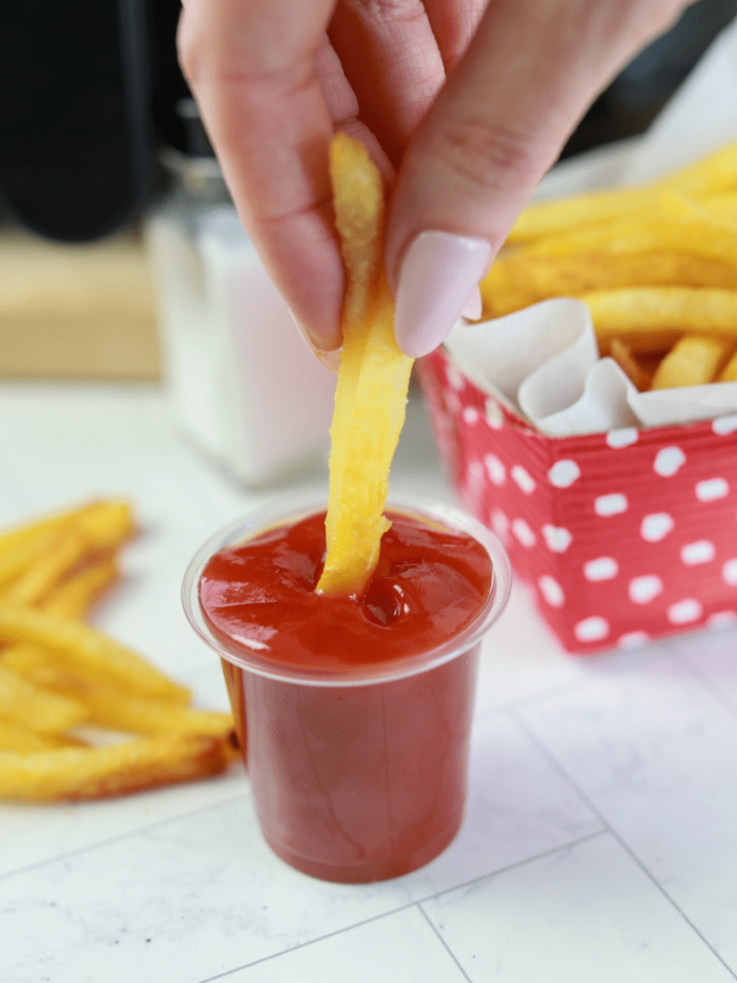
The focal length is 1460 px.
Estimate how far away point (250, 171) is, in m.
0.179
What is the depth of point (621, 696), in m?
0.261
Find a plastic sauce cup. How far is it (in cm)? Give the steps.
Pixel: (357, 729)
Edges: (321, 498), (363, 881)
Size in pixels = sqrt((363 - 321)**2 + (881 - 498)**2) = 385 px
True size ~ 5.7 cm
Depth = focal length * true size / size in pixels = 1460 * 5.7 / 385 = 21.6 cm
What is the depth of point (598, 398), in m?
0.245
